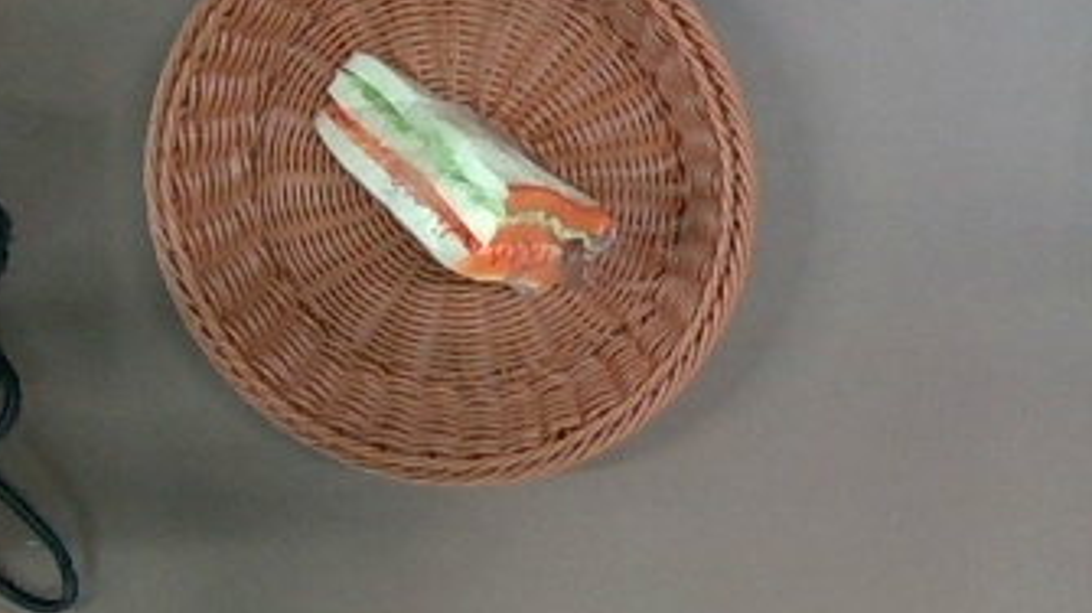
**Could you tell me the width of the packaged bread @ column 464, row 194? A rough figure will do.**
~61mm

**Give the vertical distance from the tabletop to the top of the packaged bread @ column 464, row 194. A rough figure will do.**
~127mm

